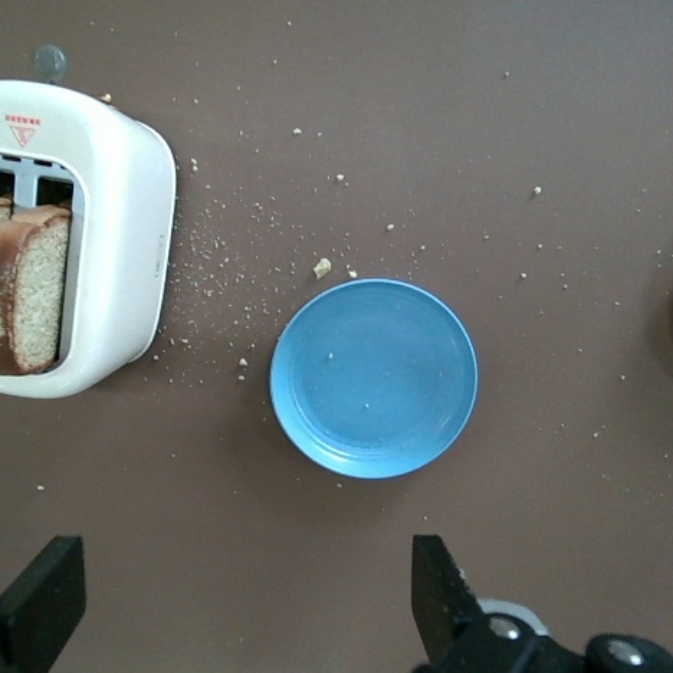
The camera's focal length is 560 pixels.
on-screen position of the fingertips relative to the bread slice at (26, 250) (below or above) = below
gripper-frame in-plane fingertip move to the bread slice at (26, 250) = left 0.143 meters and up 0.098 meters
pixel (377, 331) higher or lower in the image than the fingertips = higher
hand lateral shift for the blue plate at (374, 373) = right 0.098 meters
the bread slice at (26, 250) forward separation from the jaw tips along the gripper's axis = 0.174 meters
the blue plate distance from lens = 0.551 meters
